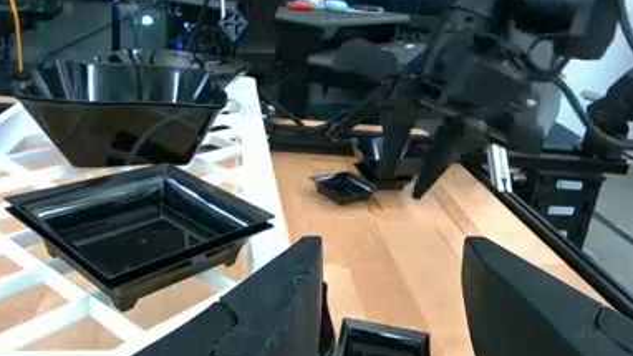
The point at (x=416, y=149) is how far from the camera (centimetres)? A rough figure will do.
67
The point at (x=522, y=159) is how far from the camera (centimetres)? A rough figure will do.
81
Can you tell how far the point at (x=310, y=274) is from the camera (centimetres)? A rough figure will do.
9
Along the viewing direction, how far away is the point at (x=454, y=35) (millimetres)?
414
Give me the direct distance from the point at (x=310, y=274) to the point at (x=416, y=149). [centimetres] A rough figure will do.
60
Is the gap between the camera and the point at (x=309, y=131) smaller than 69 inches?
Yes
